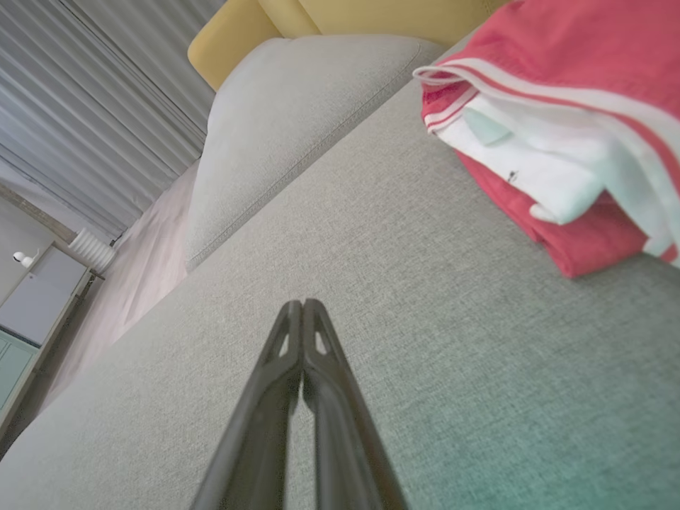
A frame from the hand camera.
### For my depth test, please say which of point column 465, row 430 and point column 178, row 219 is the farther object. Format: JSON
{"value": "point column 178, row 219"}

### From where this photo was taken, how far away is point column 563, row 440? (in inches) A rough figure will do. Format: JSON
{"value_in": 4}

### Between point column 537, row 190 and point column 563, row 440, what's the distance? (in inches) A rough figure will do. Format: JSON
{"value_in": 3}

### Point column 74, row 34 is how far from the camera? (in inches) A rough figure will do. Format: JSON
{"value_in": 107}

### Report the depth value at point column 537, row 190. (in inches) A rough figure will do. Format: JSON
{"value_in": 5}

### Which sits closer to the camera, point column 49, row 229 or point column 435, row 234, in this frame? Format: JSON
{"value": "point column 435, row 234"}

